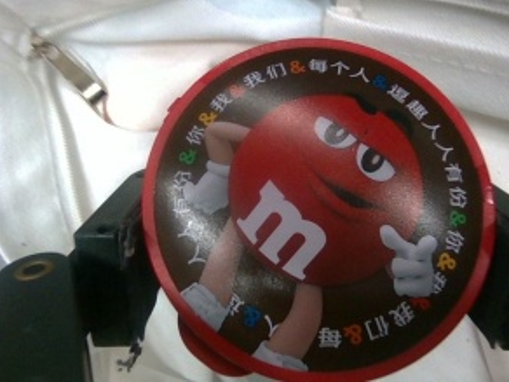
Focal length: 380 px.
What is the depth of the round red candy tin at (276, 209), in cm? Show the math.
Physical span ≈ 6.7 cm
Opposite edges: (143, 209), (492, 209)
Apparent span = 492 - 143 = 349 px
Depth = focal length * physical span / apparent span = 380 * 6.7 / 349 = 7.3 cm
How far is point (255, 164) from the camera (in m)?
0.076
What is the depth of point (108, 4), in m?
0.145
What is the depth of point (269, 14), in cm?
14.2
